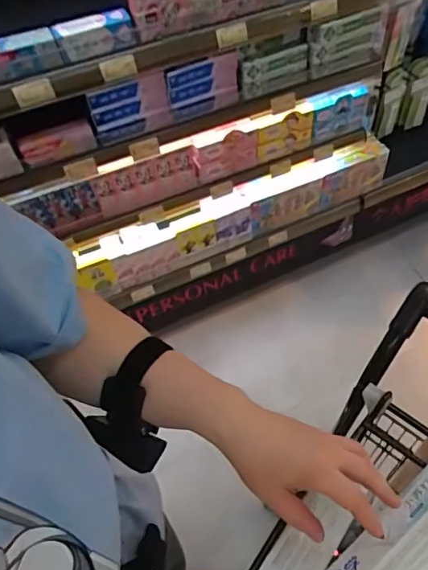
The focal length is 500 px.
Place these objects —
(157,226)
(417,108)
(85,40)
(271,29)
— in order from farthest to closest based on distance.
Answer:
(417,108), (157,226), (271,29), (85,40)

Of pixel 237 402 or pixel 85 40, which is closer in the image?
pixel 237 402

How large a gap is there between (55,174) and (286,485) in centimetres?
99.0

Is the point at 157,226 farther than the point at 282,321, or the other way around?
the point at 282,321

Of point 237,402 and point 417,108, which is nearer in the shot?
point 237,402

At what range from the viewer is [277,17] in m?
1.137

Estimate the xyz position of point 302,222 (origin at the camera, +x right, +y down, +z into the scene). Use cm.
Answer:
(31.3, -20.0, 166.6)

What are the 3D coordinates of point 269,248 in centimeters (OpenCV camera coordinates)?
(20.4, -11.3, 168.0)

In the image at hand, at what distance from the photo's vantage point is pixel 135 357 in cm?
42.6

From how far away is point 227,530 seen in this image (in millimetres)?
1302

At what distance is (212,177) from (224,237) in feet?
0.693

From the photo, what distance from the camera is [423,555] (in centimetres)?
39.9

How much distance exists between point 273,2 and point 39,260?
947 mm

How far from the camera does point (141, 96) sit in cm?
114.0

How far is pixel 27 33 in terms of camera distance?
998 mm

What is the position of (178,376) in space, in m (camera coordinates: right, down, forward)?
(-0.026, 0.079, 0.414)

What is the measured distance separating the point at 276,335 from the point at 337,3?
1.135 metres

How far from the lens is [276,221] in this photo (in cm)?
161.3

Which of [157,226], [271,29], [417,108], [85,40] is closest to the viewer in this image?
[85,40]

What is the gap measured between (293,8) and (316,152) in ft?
1.472

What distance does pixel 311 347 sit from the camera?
1.885 metres

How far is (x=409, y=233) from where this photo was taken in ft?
6.716

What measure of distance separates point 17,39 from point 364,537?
992 millimetres
